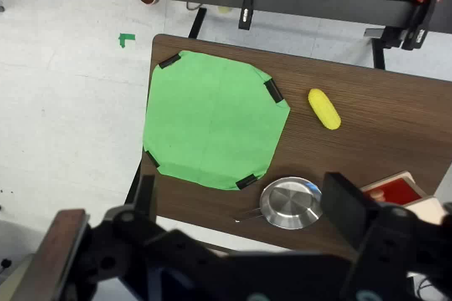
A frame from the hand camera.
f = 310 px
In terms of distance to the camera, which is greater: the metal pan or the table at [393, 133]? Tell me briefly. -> Looks like the metal pan.
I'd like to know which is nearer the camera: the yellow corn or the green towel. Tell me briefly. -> The yellow corn.
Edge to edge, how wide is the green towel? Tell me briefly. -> That'd be about 0.295 m.
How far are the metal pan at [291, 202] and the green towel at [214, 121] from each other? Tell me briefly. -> Around 0.249 m.
